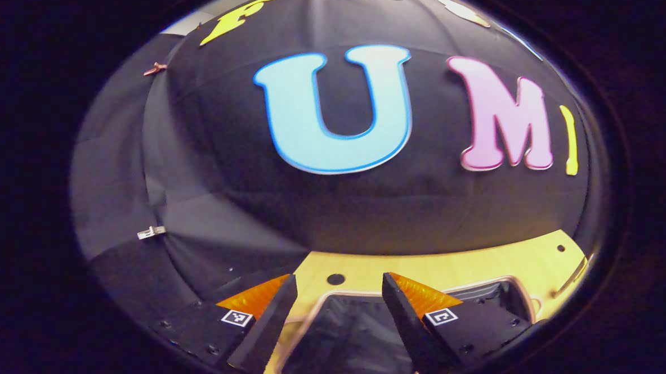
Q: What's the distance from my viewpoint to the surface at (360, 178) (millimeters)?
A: 349 millimeters.
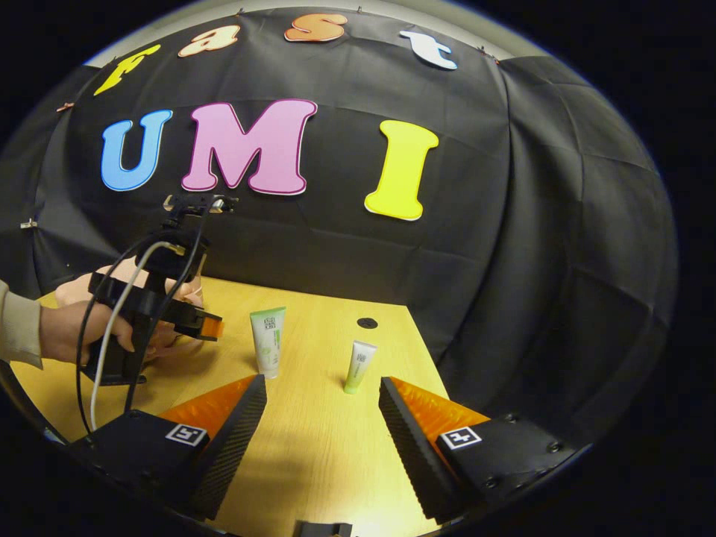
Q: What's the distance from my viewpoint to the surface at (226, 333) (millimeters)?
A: 442 millimeters.
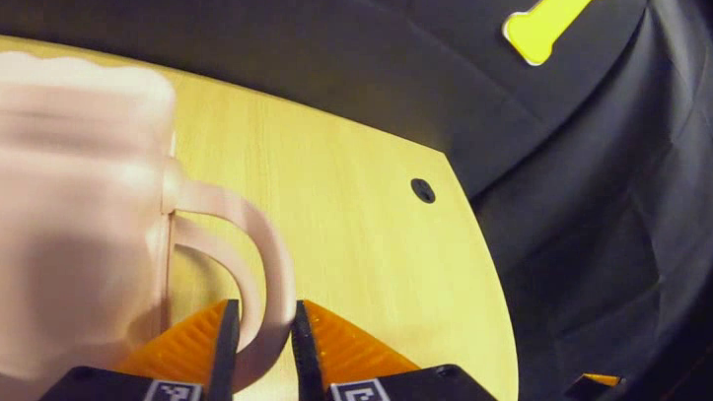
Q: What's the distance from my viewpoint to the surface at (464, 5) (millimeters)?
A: 300 millimeters.
